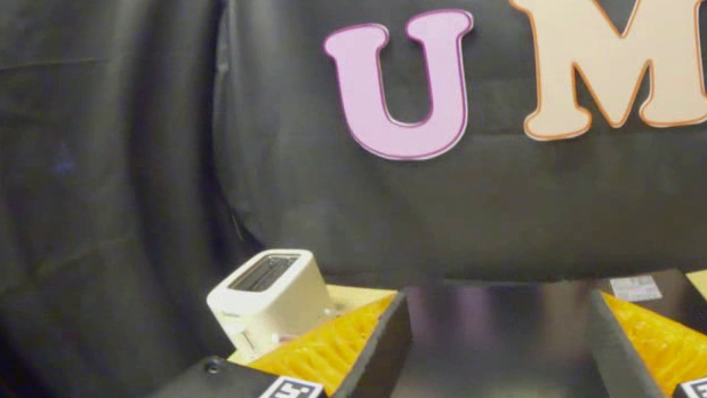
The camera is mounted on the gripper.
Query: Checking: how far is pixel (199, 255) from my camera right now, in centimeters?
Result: approx. 96.9 centimeters
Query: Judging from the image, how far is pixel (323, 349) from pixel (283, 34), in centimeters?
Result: approx. 83.0 centimeters
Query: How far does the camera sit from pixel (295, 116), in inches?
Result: approx. 32.5 inches
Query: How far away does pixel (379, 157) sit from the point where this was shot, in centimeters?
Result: approx. 75.5 centimeters
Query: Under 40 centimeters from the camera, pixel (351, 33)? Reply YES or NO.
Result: NO
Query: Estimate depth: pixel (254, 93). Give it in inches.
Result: approx. 34.0 inches
